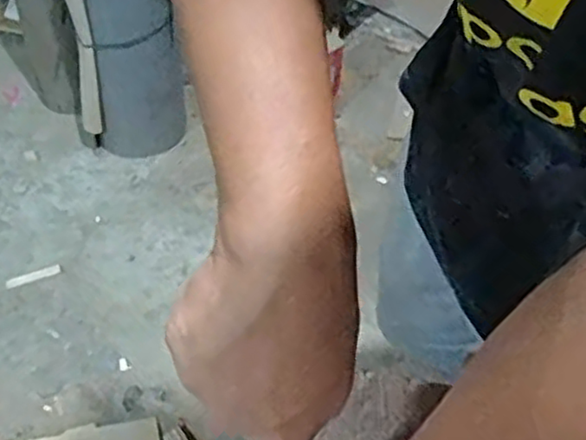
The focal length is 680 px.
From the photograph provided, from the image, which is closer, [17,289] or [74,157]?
[17,289]

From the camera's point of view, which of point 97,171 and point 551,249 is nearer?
point 551,249

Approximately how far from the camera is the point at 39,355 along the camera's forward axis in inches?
52.76

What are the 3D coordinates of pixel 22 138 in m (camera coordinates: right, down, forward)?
(-0.722, -0.215, 1.701)

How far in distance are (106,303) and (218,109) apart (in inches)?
47.70

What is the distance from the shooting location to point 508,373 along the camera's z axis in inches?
13.41

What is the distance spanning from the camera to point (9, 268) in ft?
4.816

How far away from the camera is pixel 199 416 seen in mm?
1299

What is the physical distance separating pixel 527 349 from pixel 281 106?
0.151 meters

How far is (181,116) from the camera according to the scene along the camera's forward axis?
1725 millimetres

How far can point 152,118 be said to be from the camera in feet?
5.412

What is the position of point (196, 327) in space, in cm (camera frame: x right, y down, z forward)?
(-4.5, 4.7, 30.8)

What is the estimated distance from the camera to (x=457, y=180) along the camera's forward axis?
515 mm

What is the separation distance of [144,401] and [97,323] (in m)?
0.197

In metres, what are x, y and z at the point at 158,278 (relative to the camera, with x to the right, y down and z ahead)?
(-0.299, 0.126, 1.483)

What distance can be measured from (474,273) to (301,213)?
0.856ft

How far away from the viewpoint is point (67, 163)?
1.671 m

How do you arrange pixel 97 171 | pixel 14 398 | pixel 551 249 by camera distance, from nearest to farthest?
pixel 551 249 < pixel 14 398 < pixel 97 171

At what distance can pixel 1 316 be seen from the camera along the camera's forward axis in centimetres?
137.7

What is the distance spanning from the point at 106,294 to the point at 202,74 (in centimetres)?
121.6

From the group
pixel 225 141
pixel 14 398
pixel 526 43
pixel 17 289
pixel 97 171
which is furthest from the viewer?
pixel 97 171

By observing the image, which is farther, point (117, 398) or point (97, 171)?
point (97, 171)

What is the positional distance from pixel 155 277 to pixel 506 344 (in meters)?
1.203
